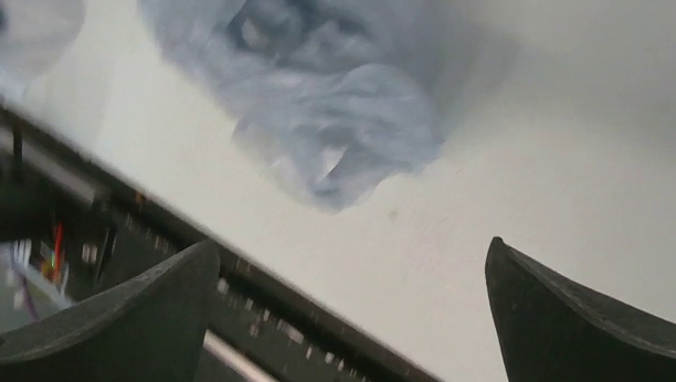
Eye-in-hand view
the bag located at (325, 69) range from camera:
25.2 centimetres
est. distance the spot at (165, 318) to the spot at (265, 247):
27.3 centimetres
